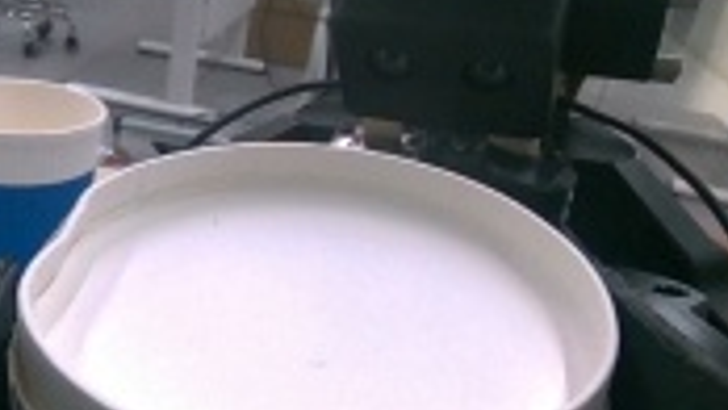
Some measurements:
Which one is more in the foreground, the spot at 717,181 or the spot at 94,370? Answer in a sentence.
Between the spot at 94,370 and the spot at 717,181, the nearer to the camera turns out to be the spot at 94,370.
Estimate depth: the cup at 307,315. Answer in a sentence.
The distance between the lens and the cup at 307,315 is 9.6 cm.
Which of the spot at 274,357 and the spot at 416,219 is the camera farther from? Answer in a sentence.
Of the pair the spot at 274,357 and the spot at 416,219, the one farther out is the spot at 416,219.
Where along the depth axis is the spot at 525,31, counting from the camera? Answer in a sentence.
The camera sees the spot at 525,31 at a depth of 16.7 cm.
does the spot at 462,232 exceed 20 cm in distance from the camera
no
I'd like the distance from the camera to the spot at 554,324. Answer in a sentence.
Seen from the camera, the spot at 554,324 lies at a depth of 10.0 cm.
